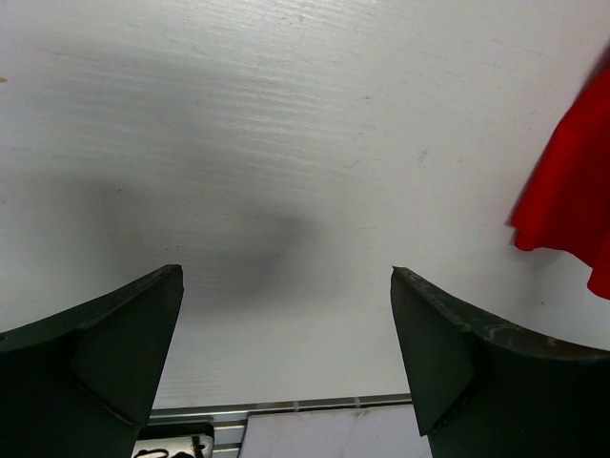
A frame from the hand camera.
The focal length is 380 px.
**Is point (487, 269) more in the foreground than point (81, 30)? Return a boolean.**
False

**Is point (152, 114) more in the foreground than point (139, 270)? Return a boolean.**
True

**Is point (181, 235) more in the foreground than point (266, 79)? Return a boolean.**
False

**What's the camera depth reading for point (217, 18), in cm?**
15.5 cm

